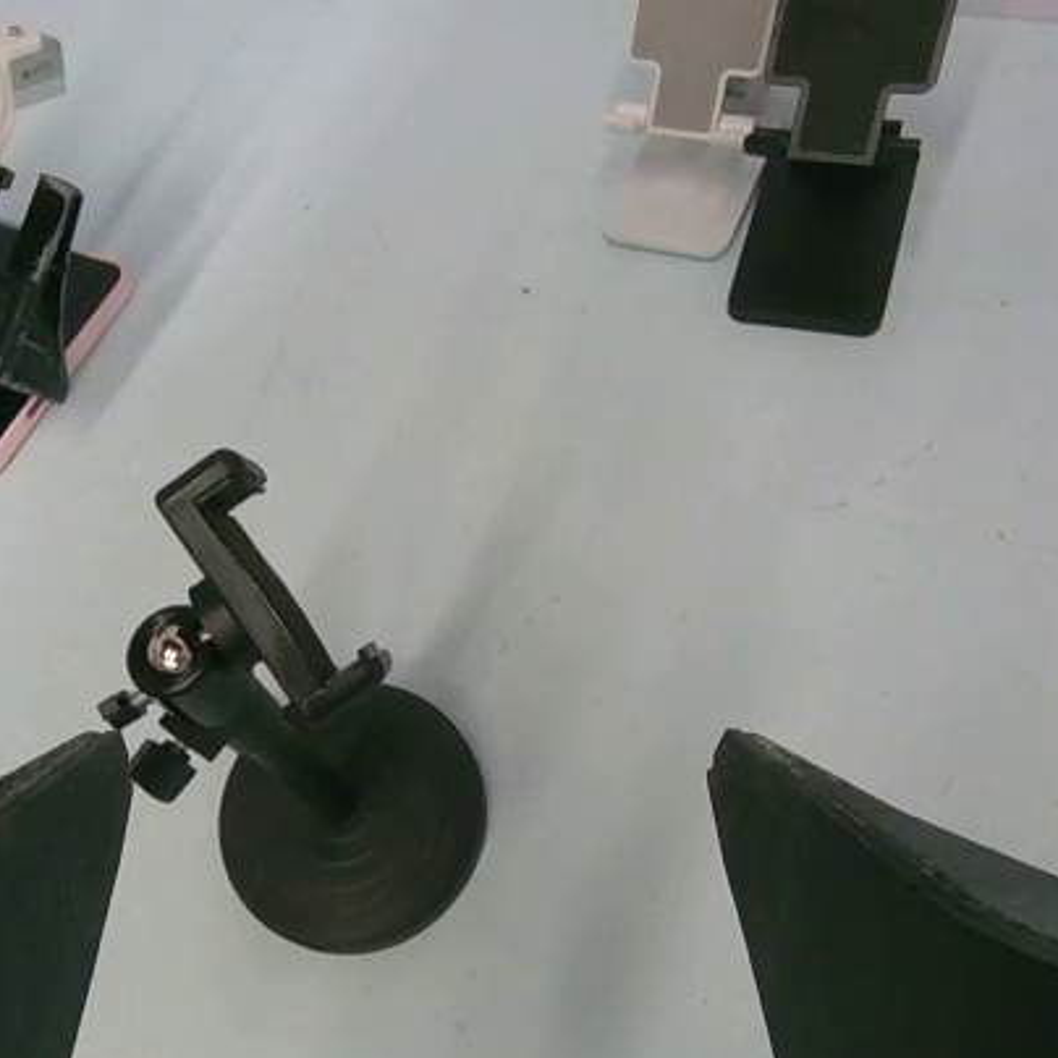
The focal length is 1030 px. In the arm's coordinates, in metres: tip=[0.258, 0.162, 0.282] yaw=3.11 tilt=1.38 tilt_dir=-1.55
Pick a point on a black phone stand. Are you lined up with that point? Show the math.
Black phone stand: at (352, 800)
Where the gripper would land if lowered straight down: (597, 1008)
Error right in the picture ≈ -0.090 m
Error up in the picture ≈ 0.079 m
Picture right, in the arm's axes = (cos(yaw), sin(yaw)) = (cos(3.11), sin(3.11)) = (-1.000, 0.032)
Picture up, in the arm's axes = (-sin(yaw), cos(yaw)) = (-0.032, -1.000)
Move = error right × picture right + error up × picture up = -0.090 × (-1.000, 0.032) + 0.079 × (-0.032, -1.000) = (0.087, -0.082) m
Goal = tip + move = (0.258, 0.162) + (0.087, -0.082) = (0.345, 0.080) m
Distance to move = √(0.087² + (-0.082)²) = 0.120 m
Lined up (within 0.02 m)? 0.120 ≥ 0.02, so no
